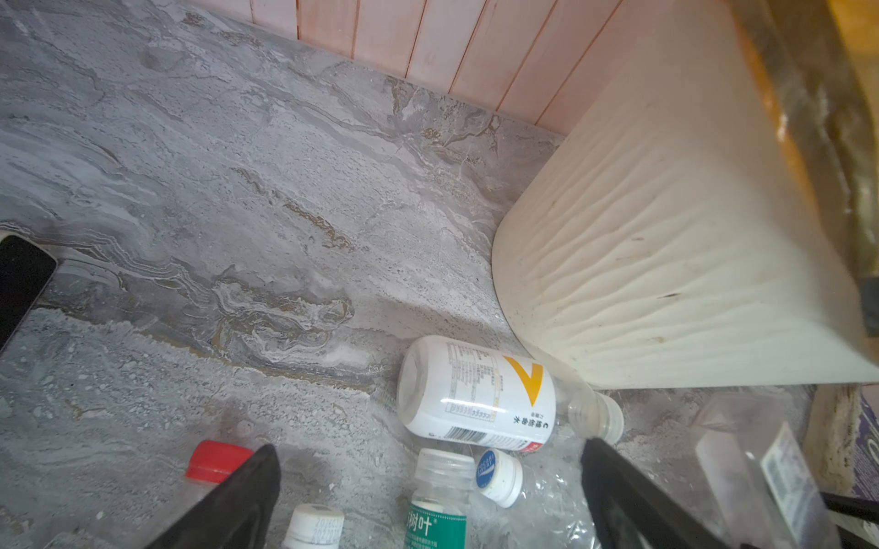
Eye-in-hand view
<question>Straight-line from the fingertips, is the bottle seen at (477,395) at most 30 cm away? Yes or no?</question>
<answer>Yes.</answer>
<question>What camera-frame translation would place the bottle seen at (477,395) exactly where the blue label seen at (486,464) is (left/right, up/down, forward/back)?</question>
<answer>Right: 1.1 cm / down: 5.6 cm / forward: 2.6 cm.</answer>
